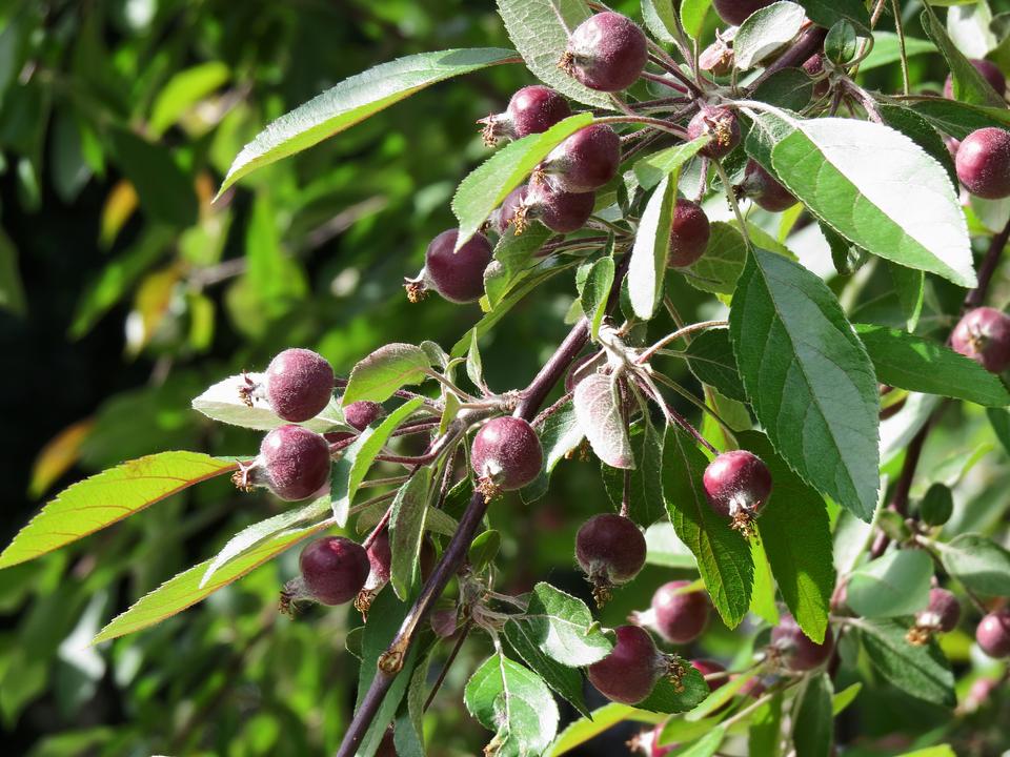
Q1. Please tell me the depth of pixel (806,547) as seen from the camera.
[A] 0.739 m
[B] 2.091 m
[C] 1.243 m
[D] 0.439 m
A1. [D] 0.439 m

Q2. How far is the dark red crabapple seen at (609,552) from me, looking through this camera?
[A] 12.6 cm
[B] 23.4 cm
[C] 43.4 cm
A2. [C] 43.4 cm

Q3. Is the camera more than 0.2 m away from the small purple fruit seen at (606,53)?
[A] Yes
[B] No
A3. [A] Yes

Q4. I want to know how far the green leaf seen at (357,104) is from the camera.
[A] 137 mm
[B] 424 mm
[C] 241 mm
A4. [B] 424 mm

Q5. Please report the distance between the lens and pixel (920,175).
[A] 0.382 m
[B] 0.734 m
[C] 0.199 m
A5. [A] 0.382 m

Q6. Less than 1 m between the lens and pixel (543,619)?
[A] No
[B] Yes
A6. [B] Yes

